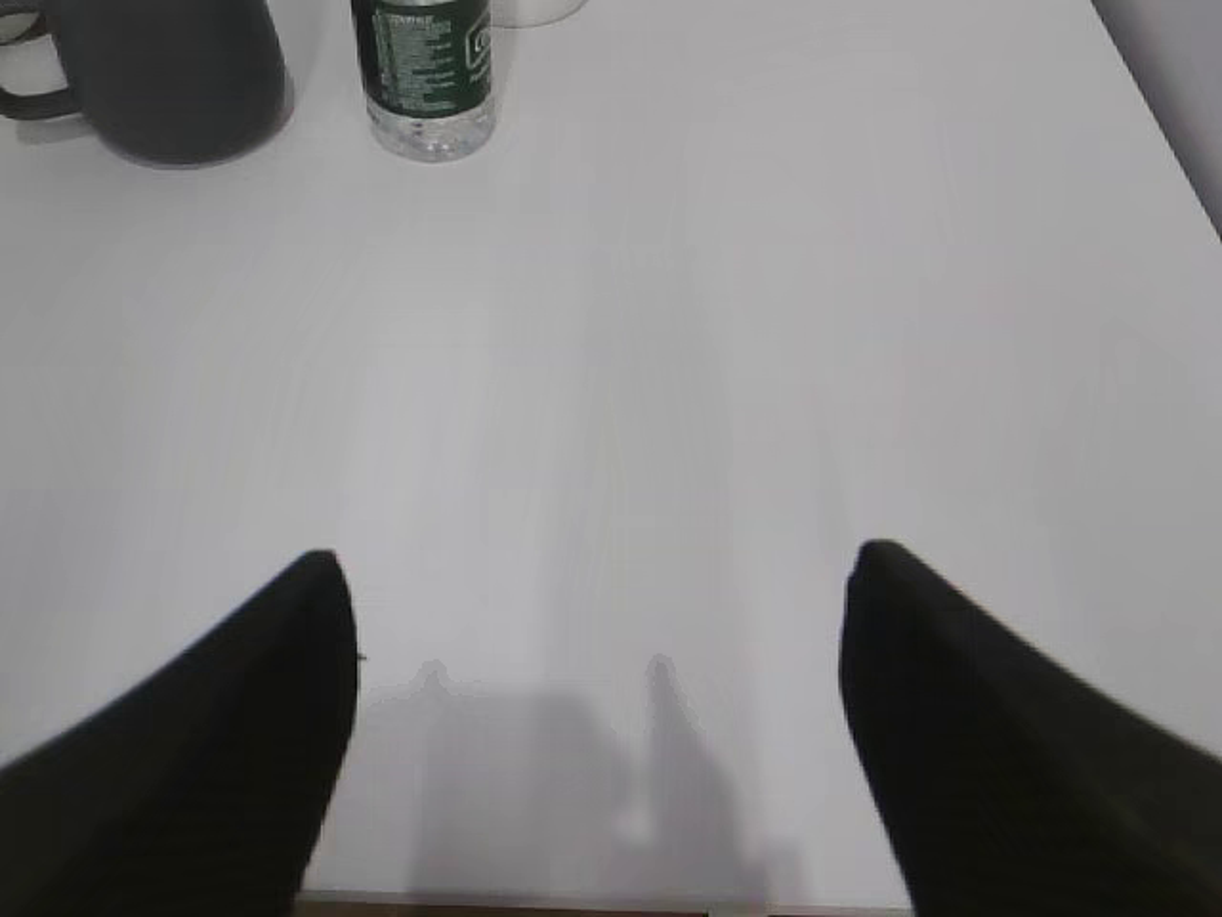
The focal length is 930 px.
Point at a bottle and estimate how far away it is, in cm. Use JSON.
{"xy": [426, 48], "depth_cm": 36.1}
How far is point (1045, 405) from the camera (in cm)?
35.4
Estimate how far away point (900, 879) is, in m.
0.257
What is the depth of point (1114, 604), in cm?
30.9
